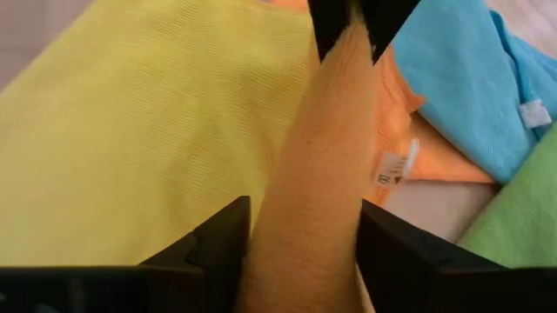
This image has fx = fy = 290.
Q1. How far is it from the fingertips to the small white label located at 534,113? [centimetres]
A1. 24.0 centimetres

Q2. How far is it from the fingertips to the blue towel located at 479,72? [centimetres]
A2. 19.5 centimetres

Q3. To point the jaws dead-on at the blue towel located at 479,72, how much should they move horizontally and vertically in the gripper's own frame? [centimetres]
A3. right 14.1 centimetres and up 4.1 centimetres

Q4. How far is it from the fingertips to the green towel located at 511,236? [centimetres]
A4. 16.1 centimetres

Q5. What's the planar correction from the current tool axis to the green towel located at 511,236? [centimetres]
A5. right 14.0 centimetres and down 5.6 centimetres

